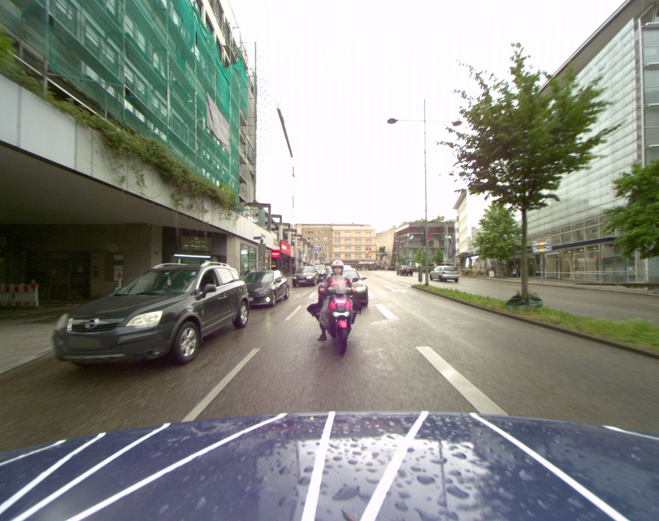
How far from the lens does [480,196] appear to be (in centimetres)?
957

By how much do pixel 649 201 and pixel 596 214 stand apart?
1532 centimetres

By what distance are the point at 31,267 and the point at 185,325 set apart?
18.9 m

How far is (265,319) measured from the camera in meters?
9.07

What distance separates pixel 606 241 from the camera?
25.6 metres

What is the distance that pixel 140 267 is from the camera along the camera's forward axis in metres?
16.0

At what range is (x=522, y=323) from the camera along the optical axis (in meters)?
6.73

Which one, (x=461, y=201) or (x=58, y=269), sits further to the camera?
(x=461, y=201)

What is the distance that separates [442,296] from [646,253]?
1308 cm

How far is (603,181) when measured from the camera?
26.6 metres

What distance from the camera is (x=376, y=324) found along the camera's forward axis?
7.60 m

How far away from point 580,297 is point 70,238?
27736 mm

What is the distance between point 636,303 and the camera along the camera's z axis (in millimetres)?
11607

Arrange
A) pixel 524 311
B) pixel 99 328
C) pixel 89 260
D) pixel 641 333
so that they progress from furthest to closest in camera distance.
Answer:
pixel 89 260
pixel 524 311
pixel 641 333
pixel 99 328

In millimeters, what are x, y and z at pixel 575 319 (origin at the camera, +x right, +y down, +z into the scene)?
(6809, 1659, 7492)

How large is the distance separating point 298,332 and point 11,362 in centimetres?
556

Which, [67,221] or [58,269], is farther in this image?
[58,269]

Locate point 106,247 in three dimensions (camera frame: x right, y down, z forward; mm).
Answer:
(-12874, -729, 16047)

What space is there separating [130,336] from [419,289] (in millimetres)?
14935

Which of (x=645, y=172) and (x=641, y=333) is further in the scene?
(x=645, y=172)

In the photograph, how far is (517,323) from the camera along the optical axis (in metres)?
6.96

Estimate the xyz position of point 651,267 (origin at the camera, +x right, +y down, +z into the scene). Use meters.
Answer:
(27.53, 0.67, 23.25)

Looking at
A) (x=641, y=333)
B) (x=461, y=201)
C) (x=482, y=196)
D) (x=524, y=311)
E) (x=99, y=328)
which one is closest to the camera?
(x=99, y=328)
